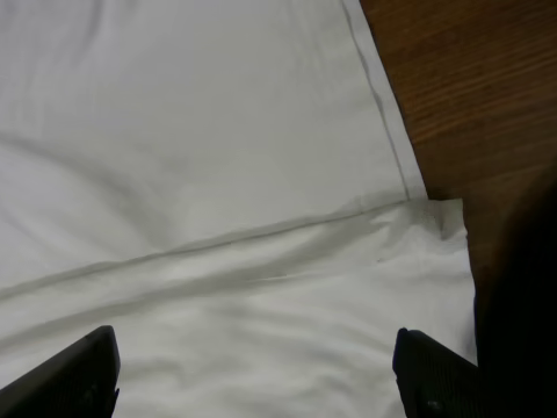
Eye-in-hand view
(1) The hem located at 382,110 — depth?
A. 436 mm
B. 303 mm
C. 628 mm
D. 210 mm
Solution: D
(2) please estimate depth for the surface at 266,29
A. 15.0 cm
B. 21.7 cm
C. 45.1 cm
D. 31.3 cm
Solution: B
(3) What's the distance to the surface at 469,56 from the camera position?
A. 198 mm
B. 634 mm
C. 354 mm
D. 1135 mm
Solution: A
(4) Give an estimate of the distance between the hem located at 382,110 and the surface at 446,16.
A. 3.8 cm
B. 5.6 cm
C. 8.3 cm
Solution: B
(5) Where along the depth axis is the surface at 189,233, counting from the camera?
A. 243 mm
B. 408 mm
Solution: A
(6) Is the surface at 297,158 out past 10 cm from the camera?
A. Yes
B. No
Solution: A
